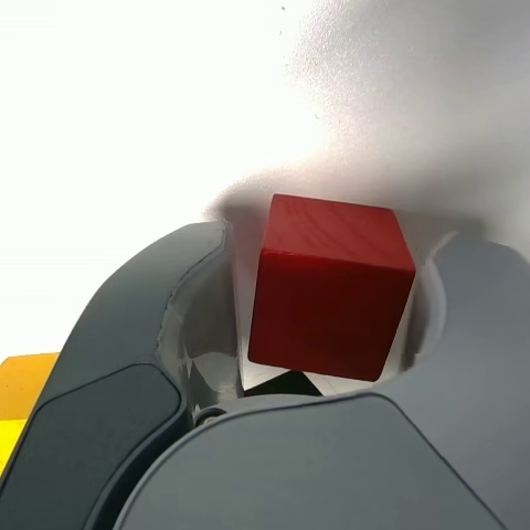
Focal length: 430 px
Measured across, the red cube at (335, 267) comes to 3.9 centimeters.
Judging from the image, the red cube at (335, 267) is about 5.5 centimeters long.
